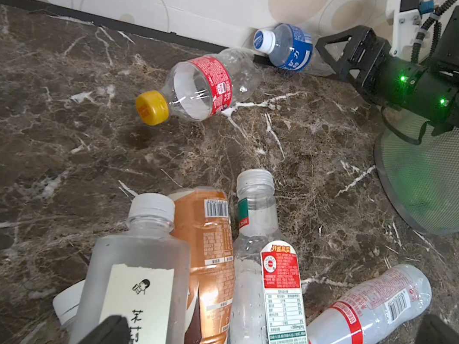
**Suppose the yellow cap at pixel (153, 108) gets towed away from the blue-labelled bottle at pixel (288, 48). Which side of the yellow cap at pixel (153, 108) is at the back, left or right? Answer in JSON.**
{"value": "right"}

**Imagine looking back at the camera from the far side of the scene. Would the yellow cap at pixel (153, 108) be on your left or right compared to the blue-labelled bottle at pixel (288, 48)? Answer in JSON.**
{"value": "right"}

